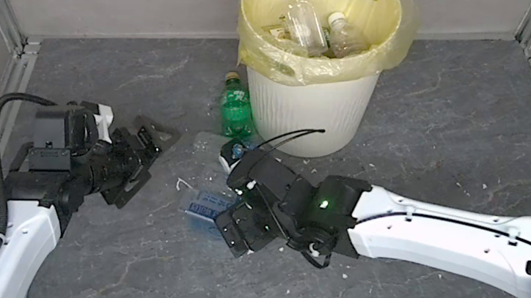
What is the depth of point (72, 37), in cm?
124.1
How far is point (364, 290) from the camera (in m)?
0.87
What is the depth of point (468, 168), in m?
1.02
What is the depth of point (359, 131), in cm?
106.1
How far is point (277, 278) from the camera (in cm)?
88.1
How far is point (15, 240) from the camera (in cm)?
52.1
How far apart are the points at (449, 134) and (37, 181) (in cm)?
79.9
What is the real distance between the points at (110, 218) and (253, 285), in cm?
28.0
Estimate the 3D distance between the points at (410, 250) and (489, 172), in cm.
56.6
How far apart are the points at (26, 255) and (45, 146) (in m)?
0.15
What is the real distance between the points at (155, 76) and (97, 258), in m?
0.41
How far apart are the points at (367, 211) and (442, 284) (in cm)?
41.8
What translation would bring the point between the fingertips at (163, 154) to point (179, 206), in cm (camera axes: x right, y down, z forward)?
1.3, 10.2, 8.6
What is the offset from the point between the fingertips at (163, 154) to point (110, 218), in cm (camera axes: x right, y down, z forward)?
-11.4, 13.0, 12.1
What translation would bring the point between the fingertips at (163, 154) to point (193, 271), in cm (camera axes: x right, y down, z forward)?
4.0, 20.4, 6.3
